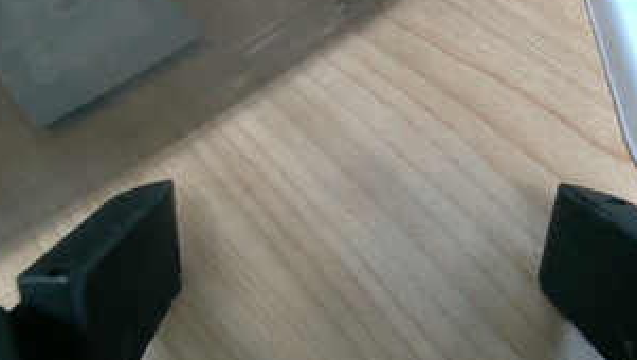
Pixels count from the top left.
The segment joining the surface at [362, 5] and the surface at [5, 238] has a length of 4.5 inches.
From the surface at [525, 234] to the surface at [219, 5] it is 4.2 inches.
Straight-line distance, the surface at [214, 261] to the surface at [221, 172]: 0.9 inches.
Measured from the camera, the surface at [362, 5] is 5.6 inches away.
